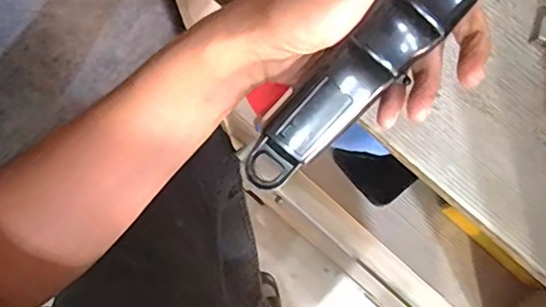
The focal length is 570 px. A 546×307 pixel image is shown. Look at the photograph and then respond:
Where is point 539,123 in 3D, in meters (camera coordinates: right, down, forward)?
(0.156, -0.017, 0.331)

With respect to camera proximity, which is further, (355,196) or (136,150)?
(355,196)

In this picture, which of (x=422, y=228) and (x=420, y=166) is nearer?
(x=420, y=166)

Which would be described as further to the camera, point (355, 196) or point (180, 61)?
point (355, 196)

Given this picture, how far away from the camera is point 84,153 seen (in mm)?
339

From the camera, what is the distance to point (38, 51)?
510 mm

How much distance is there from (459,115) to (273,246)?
86.4 centimetres

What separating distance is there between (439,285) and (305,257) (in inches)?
24.07

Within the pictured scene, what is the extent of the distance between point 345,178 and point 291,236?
23.93 inches

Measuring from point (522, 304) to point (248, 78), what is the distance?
0.405m

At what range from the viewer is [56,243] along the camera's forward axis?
14.36 inches

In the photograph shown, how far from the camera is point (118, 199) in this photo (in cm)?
36.1

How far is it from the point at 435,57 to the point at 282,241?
0.905 m

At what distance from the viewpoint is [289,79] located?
1.059 ft

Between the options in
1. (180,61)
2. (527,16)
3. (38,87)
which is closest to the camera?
(180,61)

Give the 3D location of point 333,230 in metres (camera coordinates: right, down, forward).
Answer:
(0.094, 0.119, 0.883)

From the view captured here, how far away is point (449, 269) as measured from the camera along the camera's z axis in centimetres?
57.5

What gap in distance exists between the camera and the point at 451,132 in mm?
330

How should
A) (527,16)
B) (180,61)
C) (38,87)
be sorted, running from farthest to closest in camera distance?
1. (38,87)
2. (527,16)
3. (180,61)

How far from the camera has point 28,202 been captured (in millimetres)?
350

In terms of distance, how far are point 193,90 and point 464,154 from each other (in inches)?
6.26

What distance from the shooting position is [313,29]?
0.905ft

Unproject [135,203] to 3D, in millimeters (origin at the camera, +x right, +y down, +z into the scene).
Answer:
(-88, 32, 374)
